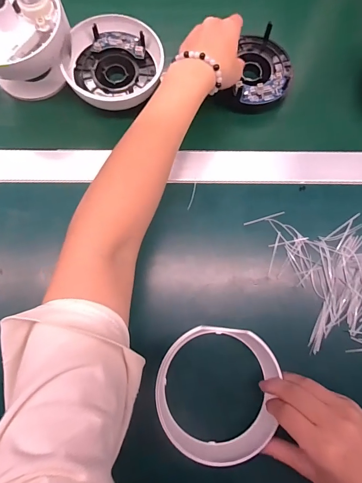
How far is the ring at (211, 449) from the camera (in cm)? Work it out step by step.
Opposite edges: (218, 327), (218, 467)
Physical size: about 13.1 cm
Apparent size = 467 - 327 = 140 px
Focal length: about 310 px
Distance = focal length * physical size / apparent size = 310 * 13.1 / 140 = 29.0 cm
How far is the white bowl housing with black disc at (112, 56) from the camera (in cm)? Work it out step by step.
Opposite edges: (60, 64), (164, 64)
Physical size: about 12.4 cm
Apparent size = 164 - 60 = 104 px
Distance = focal length * physical size / apparent size = 310 * 12.4 / 104 = 37.0 cm
